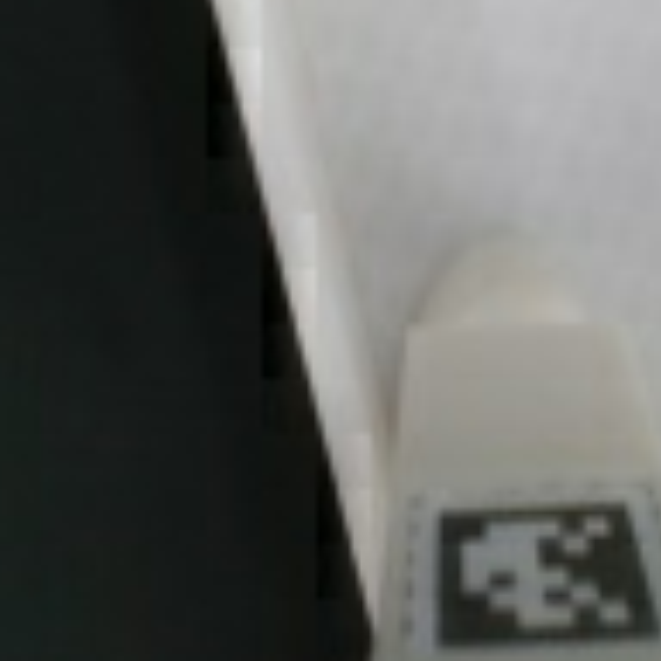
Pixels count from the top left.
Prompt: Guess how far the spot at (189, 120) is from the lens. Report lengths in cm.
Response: About 18.7 cm.

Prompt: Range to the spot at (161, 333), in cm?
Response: About 19.2 cm.

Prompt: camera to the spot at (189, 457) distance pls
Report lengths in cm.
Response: About 19.5 cm.

